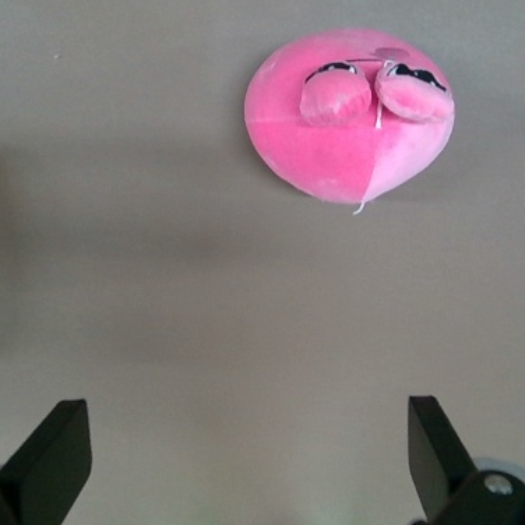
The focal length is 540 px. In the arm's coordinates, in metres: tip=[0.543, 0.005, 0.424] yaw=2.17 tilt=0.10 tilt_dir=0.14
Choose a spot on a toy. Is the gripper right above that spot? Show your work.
Toy: pixel (348, 129)
Spot straight below the gripper: (289, 182)
Gap right in the image ≈ 0.050 m
Gap up in the image ≈ 0.066 m
Image right, in the arm's axes = (cos(yaw), sin(yaw)) = (cos(2.17), sin(2.17)) = (-0.564, 0.826)
Image up, in the arm's axes = (-sin(yaw), cos(yaw)) = (-0.826, -0.564)
Move = gap right · image right + gap up · image up = 0.050 · (-0.564, 0.826) + 0.066 · (-0.826, -0.564) = (-0.083, 0.004) m
Goal = tip + move = (0.543, 0.005) + (-0.083, 0.004) = (0.460, 0.009) m
Length of the move = √((-0.083)² + 0.004²) = 0.083 m
Lined up (within 0.02 m)? 0.083 ≥ 0.02, so no
